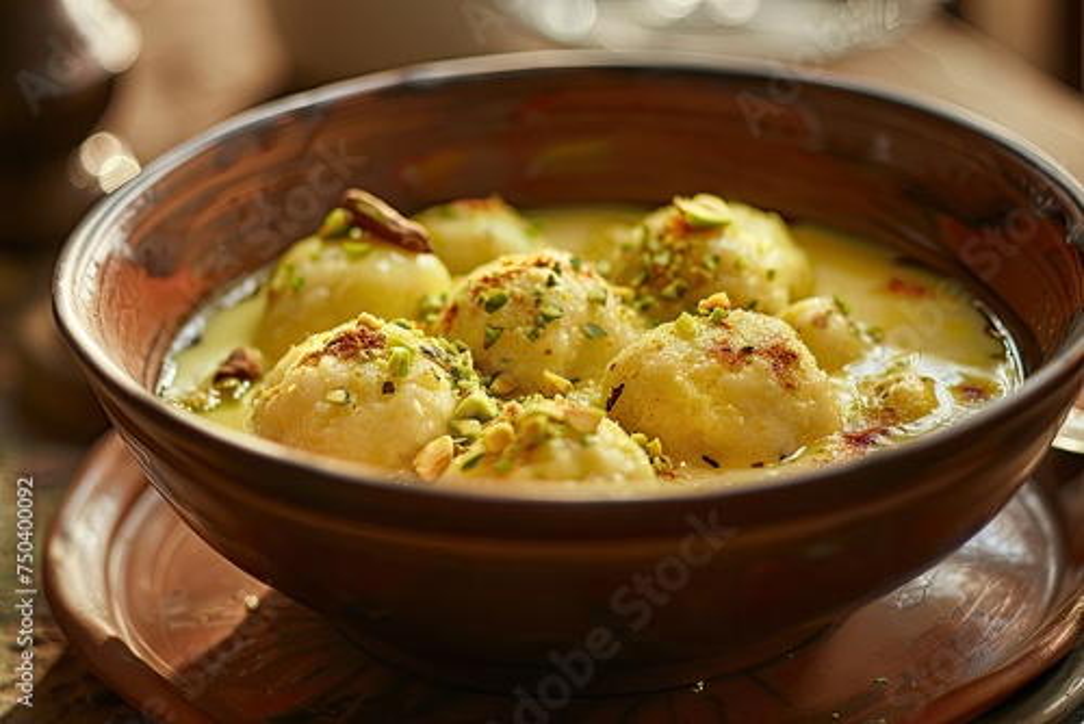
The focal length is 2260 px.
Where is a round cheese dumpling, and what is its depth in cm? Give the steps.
Location: (549, 449)
Opposite edges: (423, 454), (647, 451)
Span in the image = √((647 − 423)² + (454 − 451)²) = 224 px
True span ≈ 3.8 cm
Distance from the camera = focal length × true span / span in the image = 2260 × 3.8 / 224 = 38.3 cm
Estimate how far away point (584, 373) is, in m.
0.45
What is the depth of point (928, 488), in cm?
37.1
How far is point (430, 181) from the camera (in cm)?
53.4
